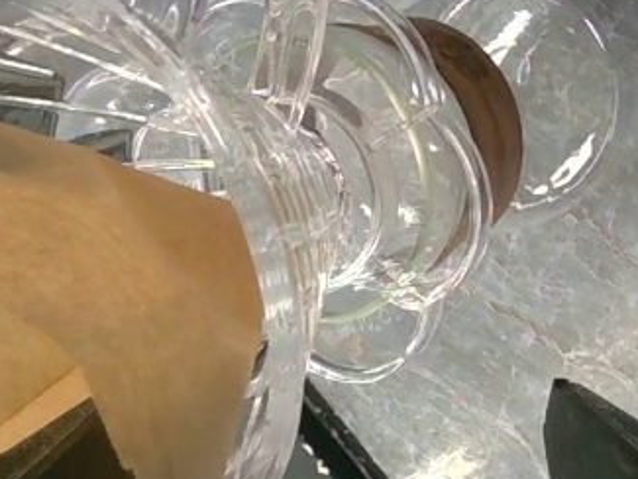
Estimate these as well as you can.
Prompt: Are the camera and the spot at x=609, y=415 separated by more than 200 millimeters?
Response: no

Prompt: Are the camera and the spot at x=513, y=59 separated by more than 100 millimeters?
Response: yes

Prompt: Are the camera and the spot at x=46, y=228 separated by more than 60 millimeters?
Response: yes

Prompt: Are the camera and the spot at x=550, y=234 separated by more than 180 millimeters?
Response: yes

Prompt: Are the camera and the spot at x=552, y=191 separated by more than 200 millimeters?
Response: yes

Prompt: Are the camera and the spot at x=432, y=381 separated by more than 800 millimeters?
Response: no

